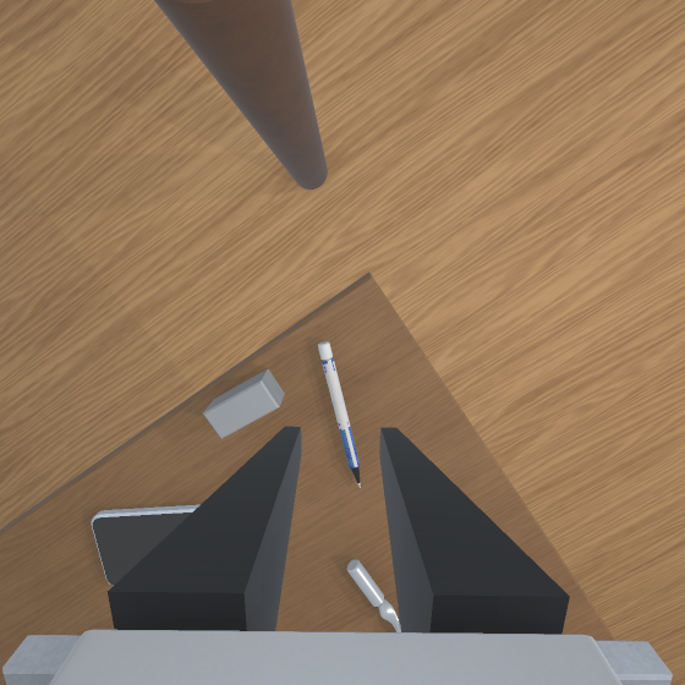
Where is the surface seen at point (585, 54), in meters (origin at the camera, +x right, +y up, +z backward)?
(0.580, 0.689, -0.923)

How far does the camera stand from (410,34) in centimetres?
91.4

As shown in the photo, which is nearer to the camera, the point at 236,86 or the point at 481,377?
the point at 236,86

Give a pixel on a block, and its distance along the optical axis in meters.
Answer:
[244, 404], 0.272 meters

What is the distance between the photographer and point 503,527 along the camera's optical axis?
1.081 ft

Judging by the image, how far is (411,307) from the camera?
107.6cm

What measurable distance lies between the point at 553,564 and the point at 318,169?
2.504 feet

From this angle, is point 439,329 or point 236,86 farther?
point 439,329

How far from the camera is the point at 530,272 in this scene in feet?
3.449

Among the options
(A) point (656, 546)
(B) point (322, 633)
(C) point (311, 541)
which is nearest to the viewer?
(B) point (322, 633)

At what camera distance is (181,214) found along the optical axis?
1016 millimetres

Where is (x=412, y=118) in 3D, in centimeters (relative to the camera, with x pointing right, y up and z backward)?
(17.5, 55.7, -95.8)

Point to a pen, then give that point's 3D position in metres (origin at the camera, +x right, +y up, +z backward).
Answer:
(339, 409), at (-0.002, -0.051, -0.293)

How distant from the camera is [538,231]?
1.025 m

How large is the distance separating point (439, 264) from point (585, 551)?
1.076 m

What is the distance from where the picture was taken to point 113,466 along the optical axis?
0.316m

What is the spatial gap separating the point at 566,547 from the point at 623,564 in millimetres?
209

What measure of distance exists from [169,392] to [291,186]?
2.243ft

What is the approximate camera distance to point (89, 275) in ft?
3.468
